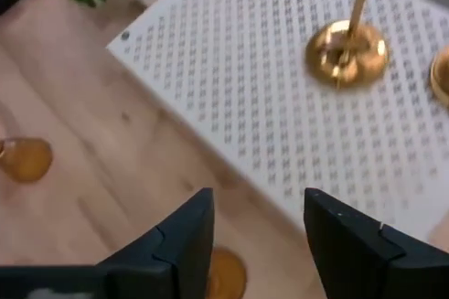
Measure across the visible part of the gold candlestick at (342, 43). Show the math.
Physical size ≈ 5.9 cm
Opposite edges: (306, 57), (378, 31)
Size in the image = sqrt((378 - 306)^2 + (57 - 31)^2) = 77 px
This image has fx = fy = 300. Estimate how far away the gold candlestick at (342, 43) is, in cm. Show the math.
Depth = focal length * physical size / size in the image = 300 * 5.9 / 77 = 23.0 cm
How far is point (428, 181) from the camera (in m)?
0.21
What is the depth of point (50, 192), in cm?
41.9
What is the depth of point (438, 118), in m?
0.22
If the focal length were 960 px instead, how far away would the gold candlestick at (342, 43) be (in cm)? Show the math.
Depth = focal length * physical size / size in the image = 960 * 5.9 / 77 = 73.6 cm
